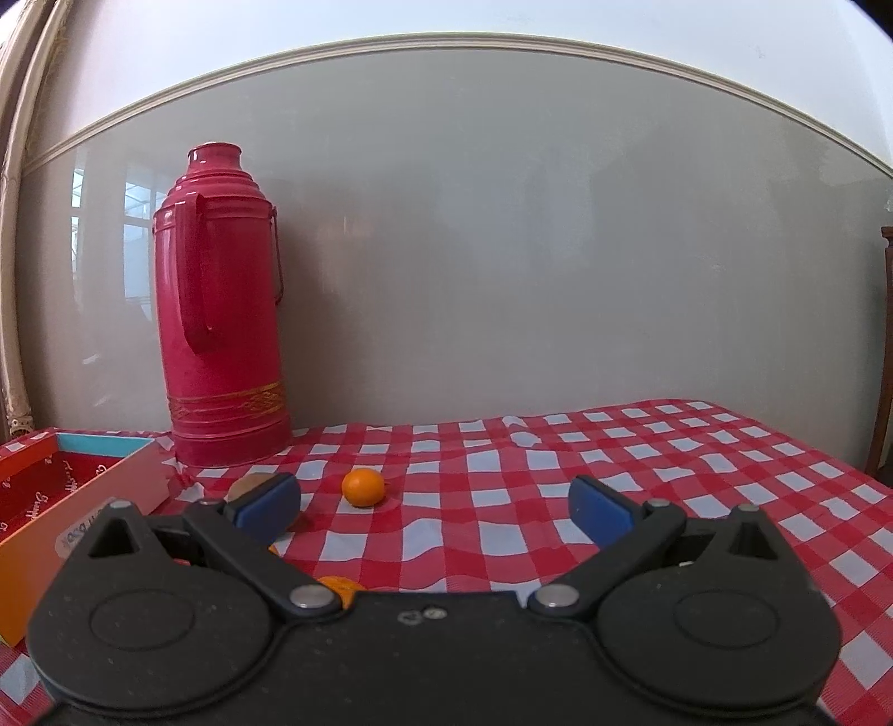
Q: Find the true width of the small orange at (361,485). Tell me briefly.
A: Roughly 0.035 m.
